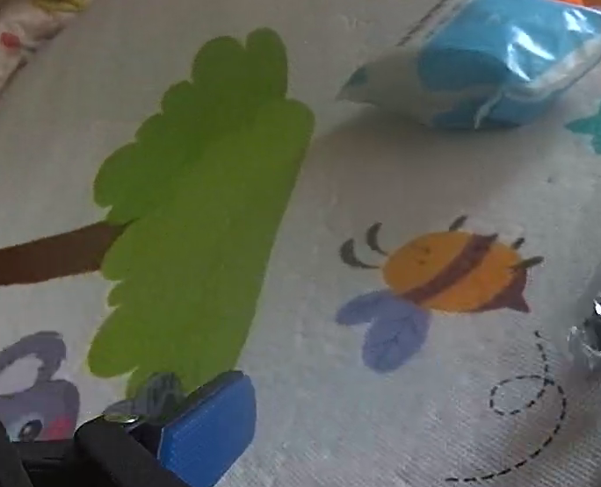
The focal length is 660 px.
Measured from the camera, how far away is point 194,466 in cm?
11.4

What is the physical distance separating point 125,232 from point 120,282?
0.047 m

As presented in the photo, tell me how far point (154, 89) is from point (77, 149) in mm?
67

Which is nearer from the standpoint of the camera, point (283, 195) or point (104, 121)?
point (283, 195)

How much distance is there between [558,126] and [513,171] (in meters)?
0.035

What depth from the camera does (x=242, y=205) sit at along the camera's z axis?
12.44 inches

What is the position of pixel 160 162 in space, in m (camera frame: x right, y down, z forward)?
(-0.086, -0.047, 0.390)

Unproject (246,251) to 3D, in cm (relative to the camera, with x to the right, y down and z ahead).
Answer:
(-2.4, 0.3, 28.6)

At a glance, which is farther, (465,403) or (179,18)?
(179,18)

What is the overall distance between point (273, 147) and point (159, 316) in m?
0.121

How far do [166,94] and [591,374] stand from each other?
13.31 inches

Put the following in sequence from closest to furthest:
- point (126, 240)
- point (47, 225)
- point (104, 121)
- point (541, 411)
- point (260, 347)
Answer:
point (541, 411), point (260, 347), point (126, 240), point (47, 225), point (104, 121)

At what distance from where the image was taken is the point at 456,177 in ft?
0.861

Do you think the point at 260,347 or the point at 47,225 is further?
the point at 47,225

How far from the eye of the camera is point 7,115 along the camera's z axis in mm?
485

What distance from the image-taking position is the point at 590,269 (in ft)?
0.637

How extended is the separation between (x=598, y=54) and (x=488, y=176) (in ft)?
0.245

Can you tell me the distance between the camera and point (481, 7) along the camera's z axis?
0.887 feet

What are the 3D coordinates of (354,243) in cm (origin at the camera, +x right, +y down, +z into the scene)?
(2.1, 0.0, 25.8)

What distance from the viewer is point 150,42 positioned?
445 millimetres

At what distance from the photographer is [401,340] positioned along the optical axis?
206 millimetres

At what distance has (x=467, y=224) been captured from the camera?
9.38 inches

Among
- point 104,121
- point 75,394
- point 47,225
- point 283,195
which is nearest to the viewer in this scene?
point 75,394
